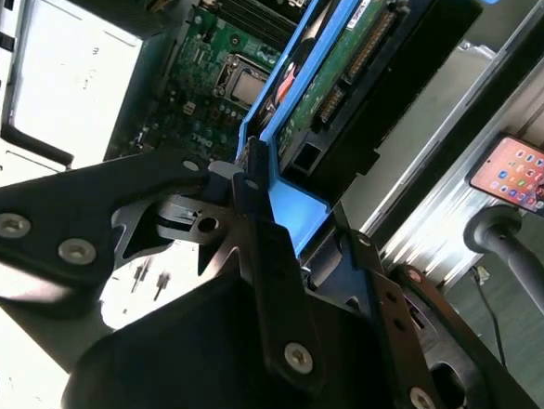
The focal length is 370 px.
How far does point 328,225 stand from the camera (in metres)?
0.137

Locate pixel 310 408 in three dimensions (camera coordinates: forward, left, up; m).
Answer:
(0.063, -0.007, -0.035)

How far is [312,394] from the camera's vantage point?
61 millimetres

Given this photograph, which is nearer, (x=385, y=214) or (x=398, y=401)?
(x=398, y=401)

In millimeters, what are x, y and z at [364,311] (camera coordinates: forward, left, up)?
(92, -23, -27)

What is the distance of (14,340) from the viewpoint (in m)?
0.063

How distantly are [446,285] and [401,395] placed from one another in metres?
0.601

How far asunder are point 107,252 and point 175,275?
0.524m

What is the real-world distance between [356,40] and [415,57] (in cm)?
2.0

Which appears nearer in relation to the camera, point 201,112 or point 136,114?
point 136,114

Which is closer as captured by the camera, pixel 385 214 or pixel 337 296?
pixel 337 296

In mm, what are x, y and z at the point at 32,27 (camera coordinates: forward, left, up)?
(256, 172, 127)

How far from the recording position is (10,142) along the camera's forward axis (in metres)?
0.292

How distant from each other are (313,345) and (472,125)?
0.276m

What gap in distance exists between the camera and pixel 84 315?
6.8 cm

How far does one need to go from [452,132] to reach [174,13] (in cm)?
30.4

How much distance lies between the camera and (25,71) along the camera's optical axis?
270mm

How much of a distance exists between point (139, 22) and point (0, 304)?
29.9cm

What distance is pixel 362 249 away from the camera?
12.0 centimetres

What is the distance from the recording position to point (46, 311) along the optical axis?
65mm

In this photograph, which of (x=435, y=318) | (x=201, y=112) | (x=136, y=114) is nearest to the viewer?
(x=435, y=318)

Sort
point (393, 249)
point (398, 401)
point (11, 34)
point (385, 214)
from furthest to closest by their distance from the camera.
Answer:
point (393, 249) > point (385, 214) > point (11, 34) > point (398, 401)

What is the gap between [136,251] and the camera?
0.098m
